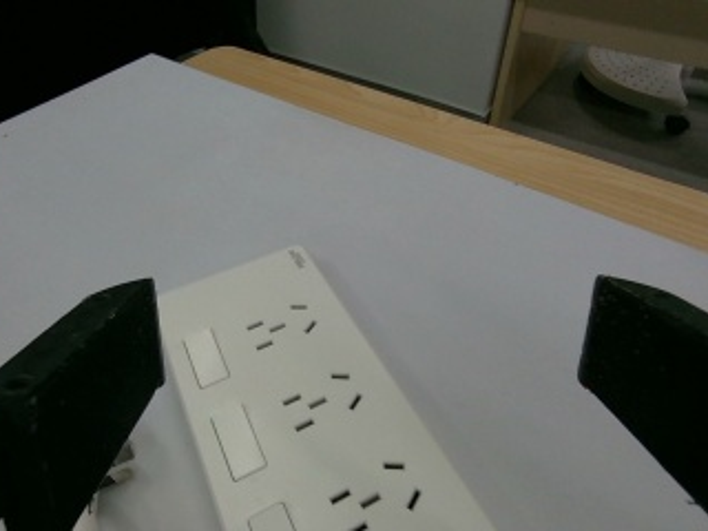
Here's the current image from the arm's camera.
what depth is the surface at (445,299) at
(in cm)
Roughly 27.2cm
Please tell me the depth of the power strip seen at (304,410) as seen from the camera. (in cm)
Roughly 19.8cm
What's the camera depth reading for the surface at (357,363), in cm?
Roughly 21.4cm
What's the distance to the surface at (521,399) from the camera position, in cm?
Roughly 23.0cm
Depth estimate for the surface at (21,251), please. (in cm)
Roughly 29.9cm
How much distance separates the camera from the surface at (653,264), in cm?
Roughly 29.1cm
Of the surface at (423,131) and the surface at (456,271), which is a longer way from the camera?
The surface at (423,131)
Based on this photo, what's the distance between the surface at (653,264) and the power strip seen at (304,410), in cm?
Roughly 22.6cm
